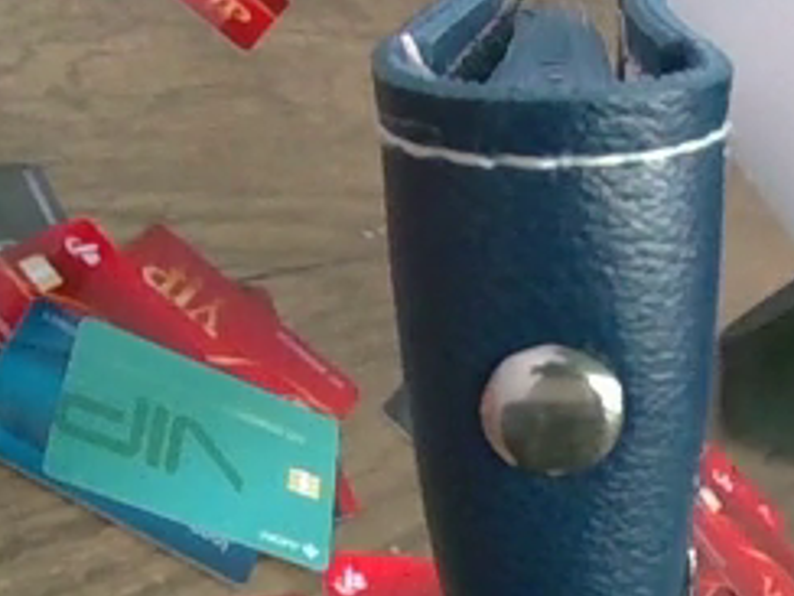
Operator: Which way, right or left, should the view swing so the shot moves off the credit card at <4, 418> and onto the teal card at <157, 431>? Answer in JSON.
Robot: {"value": "right"}
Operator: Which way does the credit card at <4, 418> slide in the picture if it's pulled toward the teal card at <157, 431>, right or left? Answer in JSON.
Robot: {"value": "right"}
